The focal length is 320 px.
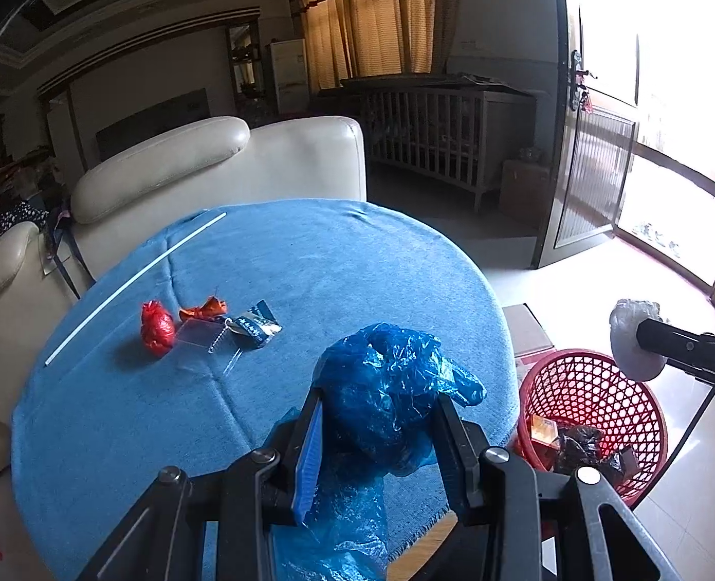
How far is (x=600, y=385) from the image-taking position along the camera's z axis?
1.186ft

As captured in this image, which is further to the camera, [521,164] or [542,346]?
[521,164]

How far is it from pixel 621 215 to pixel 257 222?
90.82 inches

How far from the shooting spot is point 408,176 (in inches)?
102.55

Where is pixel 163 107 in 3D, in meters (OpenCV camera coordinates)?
(-2.709, -2.590, 3.214)

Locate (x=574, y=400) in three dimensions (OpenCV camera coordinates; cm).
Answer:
(34.8, 17.1, 39.5)

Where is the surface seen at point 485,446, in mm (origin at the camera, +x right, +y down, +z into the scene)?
(38, 46, 80)

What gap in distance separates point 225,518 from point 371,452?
63 millimetres

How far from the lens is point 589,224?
57.88 inches

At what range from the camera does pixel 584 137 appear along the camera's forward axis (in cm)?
107.0

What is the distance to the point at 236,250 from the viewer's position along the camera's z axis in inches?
23.03

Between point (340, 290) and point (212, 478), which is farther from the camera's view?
point (340, 290)

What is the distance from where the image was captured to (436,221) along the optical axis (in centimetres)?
192.7

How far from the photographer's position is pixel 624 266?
1.431 metres

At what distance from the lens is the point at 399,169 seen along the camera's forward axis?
2651 millimetres

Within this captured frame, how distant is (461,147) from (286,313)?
1.833 metres

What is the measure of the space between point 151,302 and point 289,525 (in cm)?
44.2

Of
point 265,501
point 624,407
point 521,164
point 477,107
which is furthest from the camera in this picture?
point 521,164

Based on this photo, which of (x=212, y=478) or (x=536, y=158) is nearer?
(x=212, y=478)

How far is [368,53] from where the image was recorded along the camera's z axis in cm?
277.3

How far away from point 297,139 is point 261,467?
35.90 inches

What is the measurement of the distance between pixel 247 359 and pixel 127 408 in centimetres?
18.4

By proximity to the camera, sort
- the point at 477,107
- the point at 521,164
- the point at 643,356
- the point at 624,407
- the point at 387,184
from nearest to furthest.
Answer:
the point at 643,356, the point at 624,407, the point at 477,107, the point at 521,164, the point at 387,184
